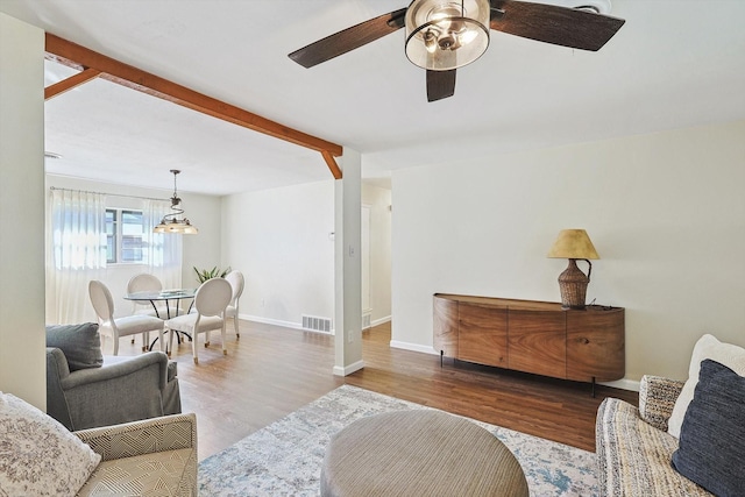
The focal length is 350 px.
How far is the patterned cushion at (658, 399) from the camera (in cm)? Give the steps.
Endpoints: (667, 378), (650, 424)
Real size ≈ 25.1 cm
Size in pixels = √((667 − 650)² + (424 − 378)²) = 49 px
Distance from the camera = focal length × real size ÷ size in pixels = 350 × 25.1 ÷ 49 = 179.3 cm
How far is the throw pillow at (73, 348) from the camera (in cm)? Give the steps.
Endpoints: (46, 346), (100, 346)
Real size ≈ 32.7 cm
Size in pixels = 100 − 46 = 54 px
Distance from the camera = focal length × real size ÷ size in pixels = 350 × 32.7 ÷ 54 = 211.9 cm
